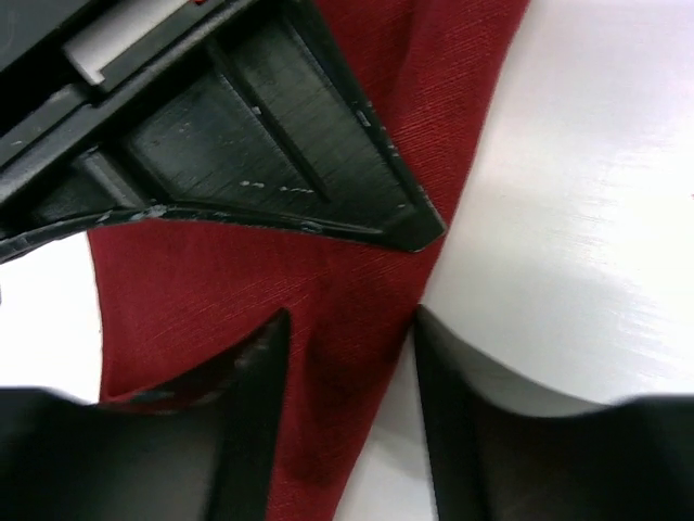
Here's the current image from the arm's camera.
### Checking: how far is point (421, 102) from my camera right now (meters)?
0.139

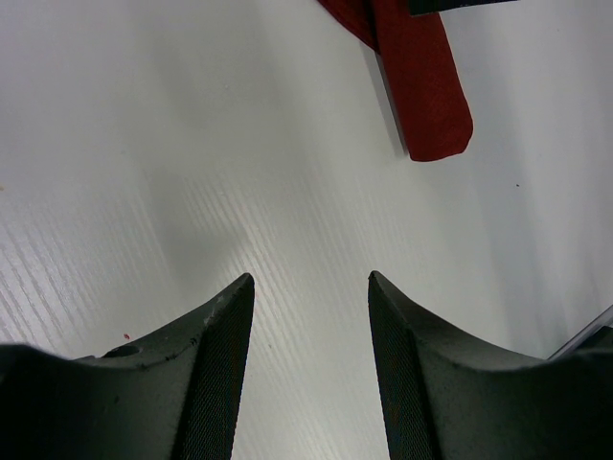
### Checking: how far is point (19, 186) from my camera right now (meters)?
0.172

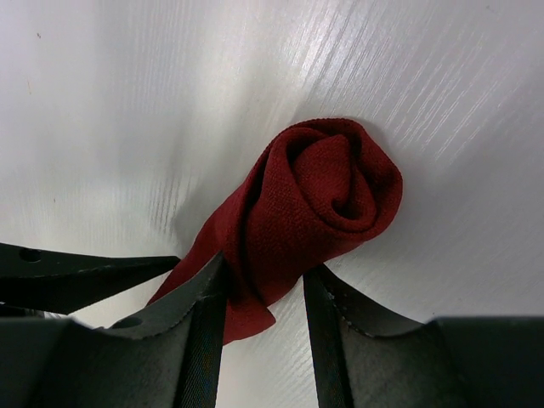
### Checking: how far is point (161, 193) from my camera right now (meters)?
0.199

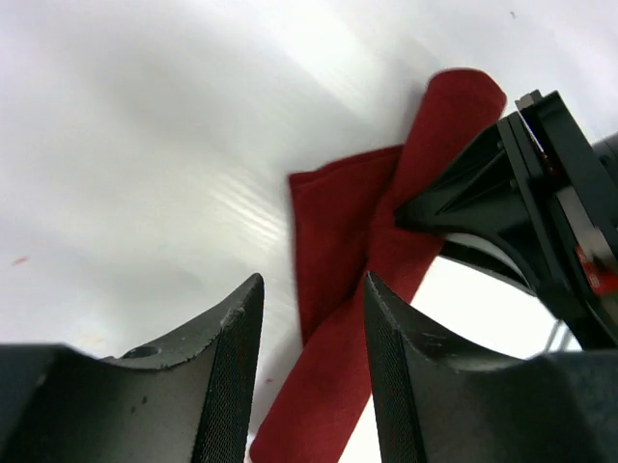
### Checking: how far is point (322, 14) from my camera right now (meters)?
0.225

